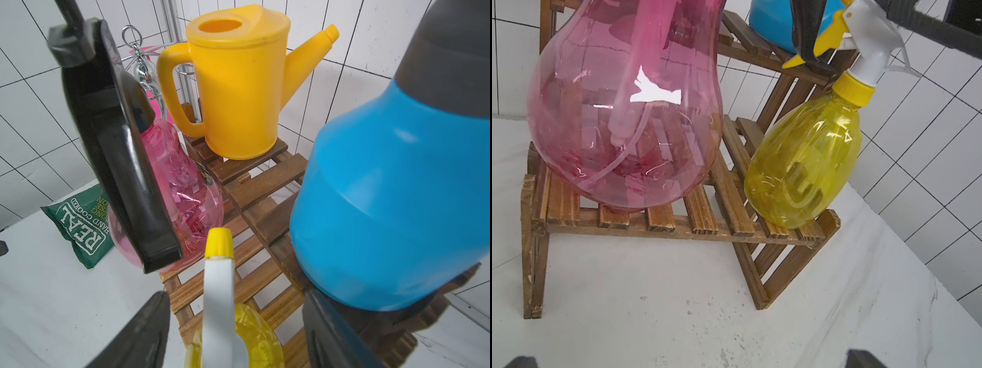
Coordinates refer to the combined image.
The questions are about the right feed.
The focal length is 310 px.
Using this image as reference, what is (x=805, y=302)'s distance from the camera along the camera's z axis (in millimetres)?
487

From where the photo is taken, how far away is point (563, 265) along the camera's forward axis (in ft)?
1.097

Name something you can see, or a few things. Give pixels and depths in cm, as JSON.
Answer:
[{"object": "brown shelf rack", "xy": [652, 222], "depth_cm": 24.8}, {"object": "pink sprayer", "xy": [628, 101], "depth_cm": 18.7}]

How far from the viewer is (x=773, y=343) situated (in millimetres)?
409

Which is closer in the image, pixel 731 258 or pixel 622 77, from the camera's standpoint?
pixel 622 77

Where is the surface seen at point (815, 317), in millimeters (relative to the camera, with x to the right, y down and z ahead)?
(106, 180, 476)

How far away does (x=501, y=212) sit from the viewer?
0.337 m

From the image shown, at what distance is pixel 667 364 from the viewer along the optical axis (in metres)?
0.323

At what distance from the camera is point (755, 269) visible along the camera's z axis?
0.449 meters

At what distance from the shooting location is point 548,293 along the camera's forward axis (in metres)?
0.304

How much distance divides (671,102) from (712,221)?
0.400ft

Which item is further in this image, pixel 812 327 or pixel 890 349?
pixel 890 349

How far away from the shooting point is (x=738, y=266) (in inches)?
18.48

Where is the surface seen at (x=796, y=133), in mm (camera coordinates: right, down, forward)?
(49, -41, 291)

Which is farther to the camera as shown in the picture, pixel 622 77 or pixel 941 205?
pixel 941 205

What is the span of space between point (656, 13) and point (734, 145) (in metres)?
0.229

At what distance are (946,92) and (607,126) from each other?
738mm

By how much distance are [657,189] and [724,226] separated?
0.096 metres
